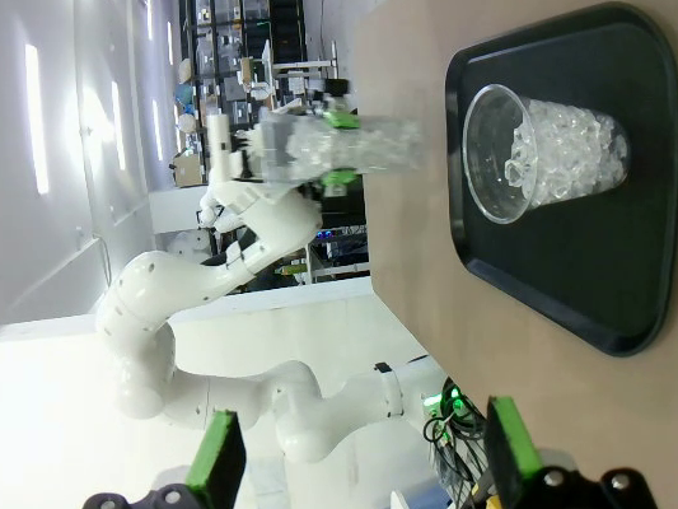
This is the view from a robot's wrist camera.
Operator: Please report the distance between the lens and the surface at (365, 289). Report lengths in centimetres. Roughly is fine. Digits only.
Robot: 205
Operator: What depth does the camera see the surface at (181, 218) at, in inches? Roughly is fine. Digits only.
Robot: 216
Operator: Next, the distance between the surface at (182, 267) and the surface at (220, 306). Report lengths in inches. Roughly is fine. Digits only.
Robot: 49
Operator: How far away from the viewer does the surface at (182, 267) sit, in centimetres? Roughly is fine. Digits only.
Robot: 73
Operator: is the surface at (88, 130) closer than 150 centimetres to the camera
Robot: no
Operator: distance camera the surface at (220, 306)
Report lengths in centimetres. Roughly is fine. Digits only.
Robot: 194
